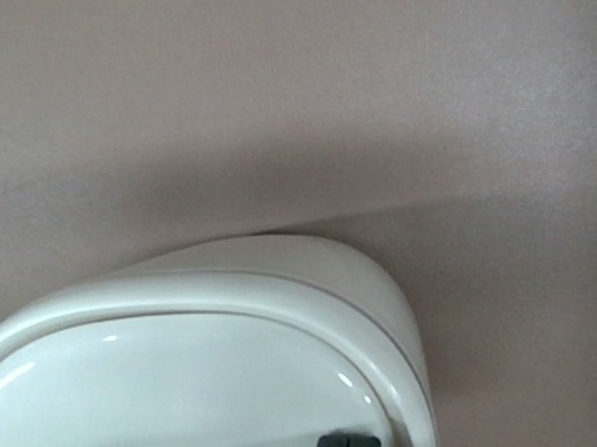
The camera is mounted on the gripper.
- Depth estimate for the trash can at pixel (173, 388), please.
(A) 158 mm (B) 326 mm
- (A) 158 mm
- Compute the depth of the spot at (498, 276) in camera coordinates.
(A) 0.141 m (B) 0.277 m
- (B) 0.277 m
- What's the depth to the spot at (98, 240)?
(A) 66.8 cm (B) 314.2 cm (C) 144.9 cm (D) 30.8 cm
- (D) 30.8 cm
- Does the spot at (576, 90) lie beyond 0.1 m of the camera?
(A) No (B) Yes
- (B) Yes
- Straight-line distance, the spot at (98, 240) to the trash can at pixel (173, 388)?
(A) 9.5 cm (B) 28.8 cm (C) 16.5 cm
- (C) 16.5 cm
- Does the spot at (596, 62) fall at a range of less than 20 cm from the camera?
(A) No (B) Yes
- (A) No
